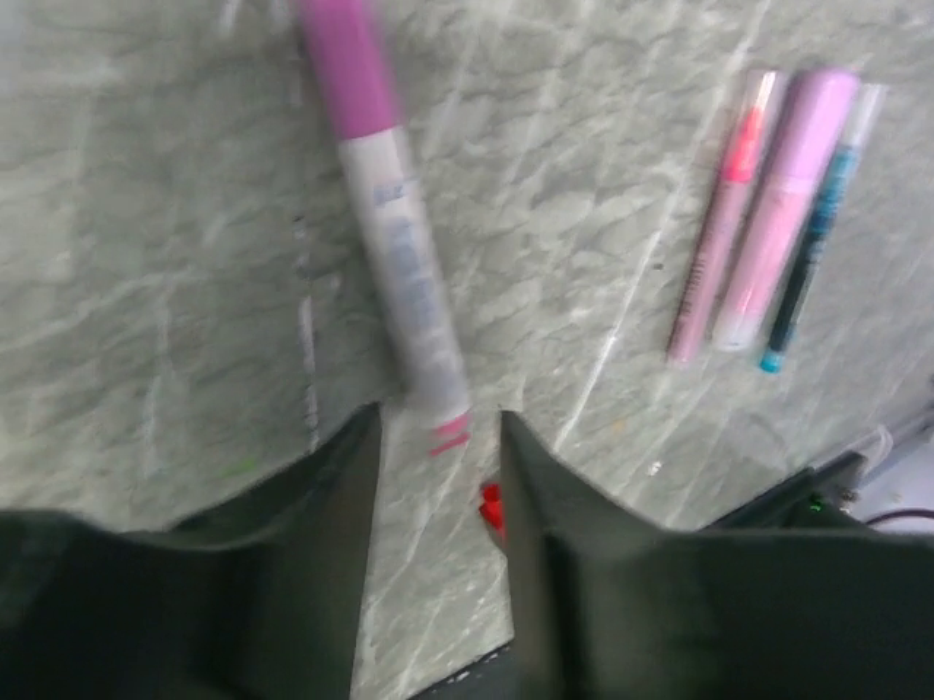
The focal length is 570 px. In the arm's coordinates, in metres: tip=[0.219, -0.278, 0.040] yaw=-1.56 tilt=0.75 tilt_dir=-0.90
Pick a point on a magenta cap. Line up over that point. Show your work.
Magenta cap: at (352, 69)
Where the gripper would land: (388, 378)
Error right in the picture ≈ -0.010 m
Error up in the picture ≈ 0.083 m
Picture right, in the arm's axes = (cos(yaw), sin(yaw)) = (cos(-1.56), sin(-1.56)) = (0.011, -1.000)
Picture up, in the arm's axes = (-sin(yaw), cos(yaw)) = (1.000, 0.011)
Move = error right × picture right + error up × picture up = -0.010 × (0.011, -1.000) + 0.083 × (1.000, 0.011) = (0.083, 0.011) m
Goal = tip + move = (0.219, -0.278) + (0.083, 0.011) = (0.302, -0.267) m
Length of the move = √(0.083² + 0.011²) = 0.084 m
Lined up before the move (within 0.02 m)? 0.084 ≥ 0.02, so no
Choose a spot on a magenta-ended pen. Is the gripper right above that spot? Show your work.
Magenta-ended pen: at (822, 94)
Where the gripper would land: (388, 378)
Error right in the picture ≈ 0.177 m
Error up in the picture ≈ 0.077 m
Picture right, in the arm's axes = (cos(yaw), sin(yaw)) = (cos(-1.56), sin(-1.56)) = (0.011, -1.000)
Picture up, in the arm's axes = (-sin(yaw), cos(yaw)) = (1.000, 0.011)
Move = error right × picture right + error up × picture up = 0.177 × (0.011, -1.000) + 0.077 × (1.000, 0.011) = (0.079, -0.176) m
Goal = tip + move = (0.219, -0.278) + (0.079, -0.176) = (0.298, -0.454) m
Length of the move = √(0.079² + (-0.176)²) = 0.193 m
Lined up (within 0.02 m)? 0.193 ≥ 0.02, so no
